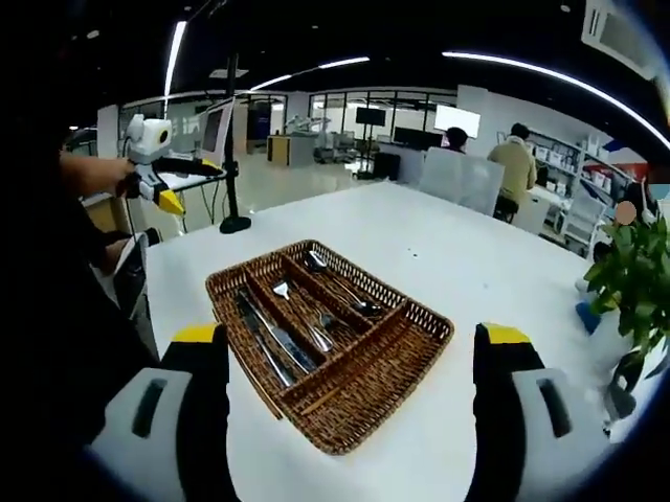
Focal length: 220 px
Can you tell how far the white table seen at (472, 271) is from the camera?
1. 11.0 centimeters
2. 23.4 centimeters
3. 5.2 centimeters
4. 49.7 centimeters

4. 49.7 centimeters

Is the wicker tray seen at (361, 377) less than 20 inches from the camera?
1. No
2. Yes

2. Yes

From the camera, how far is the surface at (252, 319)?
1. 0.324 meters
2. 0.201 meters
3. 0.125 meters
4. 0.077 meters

1. 0.324 meters

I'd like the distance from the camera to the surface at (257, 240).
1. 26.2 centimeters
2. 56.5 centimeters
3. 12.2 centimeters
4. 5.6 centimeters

2. 56.5 centimeters

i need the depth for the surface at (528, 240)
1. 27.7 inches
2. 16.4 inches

1. 27.7 inches

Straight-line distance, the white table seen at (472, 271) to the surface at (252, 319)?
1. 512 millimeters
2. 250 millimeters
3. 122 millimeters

1. 512 millimeters

